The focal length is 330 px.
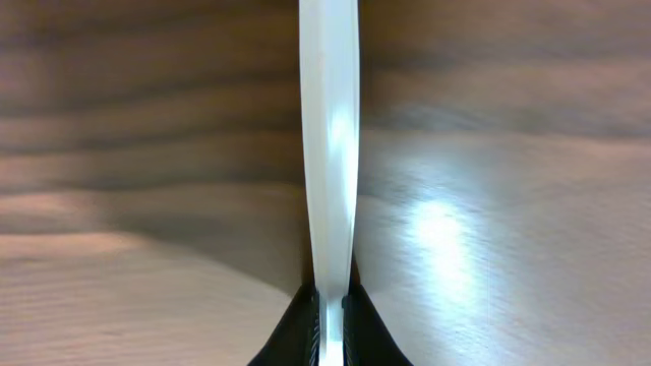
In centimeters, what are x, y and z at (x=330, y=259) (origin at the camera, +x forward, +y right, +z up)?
(8.5, 0.1, -2.0)

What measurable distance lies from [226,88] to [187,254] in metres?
0.049

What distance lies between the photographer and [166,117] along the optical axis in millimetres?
69

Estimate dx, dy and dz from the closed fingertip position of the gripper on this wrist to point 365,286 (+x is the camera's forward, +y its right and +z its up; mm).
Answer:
(0, 12, 4)

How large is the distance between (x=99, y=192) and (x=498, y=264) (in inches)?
4.17

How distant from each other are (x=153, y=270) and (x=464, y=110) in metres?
0.091

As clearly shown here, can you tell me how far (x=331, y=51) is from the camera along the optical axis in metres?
0.062

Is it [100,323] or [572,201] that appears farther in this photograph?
[100,323]

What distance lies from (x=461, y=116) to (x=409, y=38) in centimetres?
2.0

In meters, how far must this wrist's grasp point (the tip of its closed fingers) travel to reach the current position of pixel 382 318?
0.023

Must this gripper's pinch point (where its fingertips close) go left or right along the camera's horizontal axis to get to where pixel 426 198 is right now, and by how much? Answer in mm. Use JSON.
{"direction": "right", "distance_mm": 25}

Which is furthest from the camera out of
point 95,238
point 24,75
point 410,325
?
point 410,325

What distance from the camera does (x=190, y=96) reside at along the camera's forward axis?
2.61 inches

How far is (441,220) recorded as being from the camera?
84 mm

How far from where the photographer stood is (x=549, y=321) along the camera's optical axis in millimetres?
106

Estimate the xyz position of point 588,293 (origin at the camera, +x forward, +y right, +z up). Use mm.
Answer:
(99, 79, -33)

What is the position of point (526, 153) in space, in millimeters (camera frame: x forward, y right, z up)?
(74, 45, 7)

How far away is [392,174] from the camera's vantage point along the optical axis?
7.6 cm

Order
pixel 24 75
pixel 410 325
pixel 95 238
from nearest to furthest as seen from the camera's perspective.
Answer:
pixel 24 75
pixel 95 238
pixel 410 325

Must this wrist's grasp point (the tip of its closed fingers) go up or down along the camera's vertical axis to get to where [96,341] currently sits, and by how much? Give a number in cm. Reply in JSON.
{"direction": "down", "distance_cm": 2.0}

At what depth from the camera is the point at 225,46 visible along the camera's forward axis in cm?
6.1

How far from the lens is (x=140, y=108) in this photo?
68mm

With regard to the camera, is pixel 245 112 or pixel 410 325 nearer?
pixel 245 112

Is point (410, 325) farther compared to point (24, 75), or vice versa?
point (410, 325)

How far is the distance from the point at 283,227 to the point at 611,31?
0.256ft

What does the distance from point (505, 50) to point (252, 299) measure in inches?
3.56

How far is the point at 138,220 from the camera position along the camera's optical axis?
8.3cm
